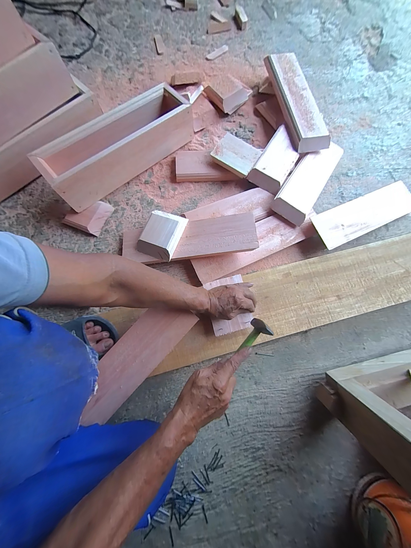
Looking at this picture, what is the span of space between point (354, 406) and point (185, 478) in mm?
431

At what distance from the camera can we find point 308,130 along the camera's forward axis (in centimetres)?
59.5

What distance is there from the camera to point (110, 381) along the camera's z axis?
438 mm

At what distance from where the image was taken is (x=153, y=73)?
29.81 inches

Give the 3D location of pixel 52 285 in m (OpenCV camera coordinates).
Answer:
(-0.177, 0.014, 0.214)

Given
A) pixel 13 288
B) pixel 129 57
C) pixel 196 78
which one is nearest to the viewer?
pixel 13 288

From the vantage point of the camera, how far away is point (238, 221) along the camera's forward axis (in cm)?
52.2

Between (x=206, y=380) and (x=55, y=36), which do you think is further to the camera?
(x=55, y=36)

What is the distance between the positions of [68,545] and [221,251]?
20.81 inches

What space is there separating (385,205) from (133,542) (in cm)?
113.3

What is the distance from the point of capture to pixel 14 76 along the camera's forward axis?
0.46m

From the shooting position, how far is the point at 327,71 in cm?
77.5

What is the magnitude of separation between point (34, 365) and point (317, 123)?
0.89 meters

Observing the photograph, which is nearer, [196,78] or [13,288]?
[13,288]

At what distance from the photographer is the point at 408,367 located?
458 millimetres

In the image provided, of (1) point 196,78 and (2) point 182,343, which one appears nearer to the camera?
(2) point 182,343

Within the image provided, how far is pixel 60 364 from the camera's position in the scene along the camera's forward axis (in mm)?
162

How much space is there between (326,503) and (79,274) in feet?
2.45

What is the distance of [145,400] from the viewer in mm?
493

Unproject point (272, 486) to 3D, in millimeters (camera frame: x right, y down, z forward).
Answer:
(164, 523, 455)

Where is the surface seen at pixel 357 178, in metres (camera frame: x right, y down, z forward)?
(0.539, -0.341, 0.657)

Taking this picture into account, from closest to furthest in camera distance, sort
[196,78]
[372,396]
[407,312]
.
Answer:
[372,396] < [407,312] < [196,78]

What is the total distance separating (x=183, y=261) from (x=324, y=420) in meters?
0.58
